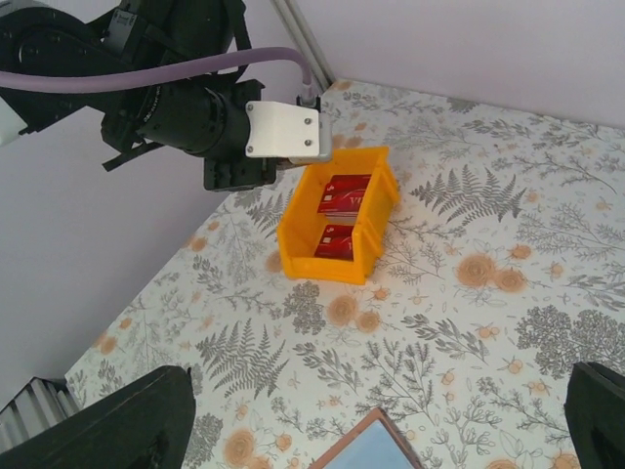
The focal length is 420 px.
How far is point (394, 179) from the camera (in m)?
0.569
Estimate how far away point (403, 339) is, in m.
0.480
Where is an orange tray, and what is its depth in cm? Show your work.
Pixel: (302, 225)
Opposite edges: (318, 279), (358, 148)
Size in pixels = sqrt((358 - 318)^2 + (279 - 148)^2) = 137 px
Physical size: about 18.5 cm
Distance = focal length * physical size / size in pixels = 420 * 18.5 / 137 = 56.7 cm
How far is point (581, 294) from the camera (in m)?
0.437
